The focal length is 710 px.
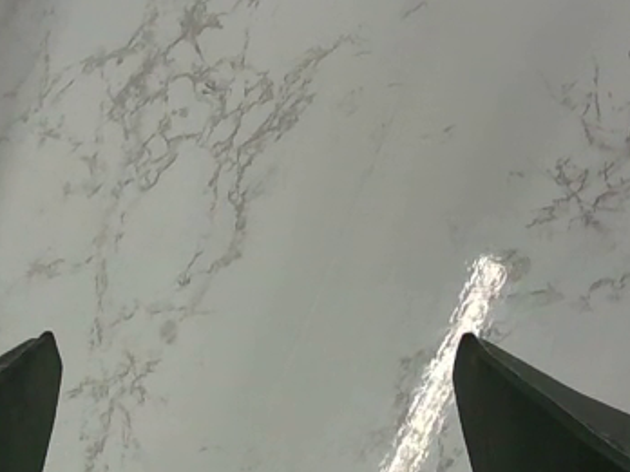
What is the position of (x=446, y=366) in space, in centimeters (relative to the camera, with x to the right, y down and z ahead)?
(5.5, 5.6, 30.5)

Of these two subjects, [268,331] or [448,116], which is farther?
[268,331]

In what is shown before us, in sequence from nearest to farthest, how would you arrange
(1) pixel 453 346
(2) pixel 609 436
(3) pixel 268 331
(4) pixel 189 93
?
1. (2) pixel 609 436
2. (1) pixel 453 346
3. (3) pixel 268 331
4. (4) pixel 189 93

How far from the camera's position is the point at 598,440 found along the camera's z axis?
93mm

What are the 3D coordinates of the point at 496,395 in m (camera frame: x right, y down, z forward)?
(0.032, 0.028, 0.126)

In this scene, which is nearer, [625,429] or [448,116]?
[625,429]

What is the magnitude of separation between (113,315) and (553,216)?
25.8cm

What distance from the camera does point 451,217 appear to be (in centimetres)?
31.3

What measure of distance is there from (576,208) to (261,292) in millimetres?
155

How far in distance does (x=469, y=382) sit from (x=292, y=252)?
21.8 cm

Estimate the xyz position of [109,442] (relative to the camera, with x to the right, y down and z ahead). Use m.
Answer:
(-0.122, 0.122, 0.407)

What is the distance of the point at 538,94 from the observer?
301 mm

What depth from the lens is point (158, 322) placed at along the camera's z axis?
0.398 meters

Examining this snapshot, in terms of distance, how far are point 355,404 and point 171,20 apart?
253 millimetres

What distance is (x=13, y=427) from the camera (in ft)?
0.388

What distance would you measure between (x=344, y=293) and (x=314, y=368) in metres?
0.039

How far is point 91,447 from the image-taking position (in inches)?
16.29

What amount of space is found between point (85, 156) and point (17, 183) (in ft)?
0.244

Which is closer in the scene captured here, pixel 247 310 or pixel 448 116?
pixel 448 116

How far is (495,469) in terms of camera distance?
127 mm

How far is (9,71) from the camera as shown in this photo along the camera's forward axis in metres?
0.511

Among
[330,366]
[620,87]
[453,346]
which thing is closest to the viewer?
[620,87]

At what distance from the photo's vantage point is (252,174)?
1.230 ft
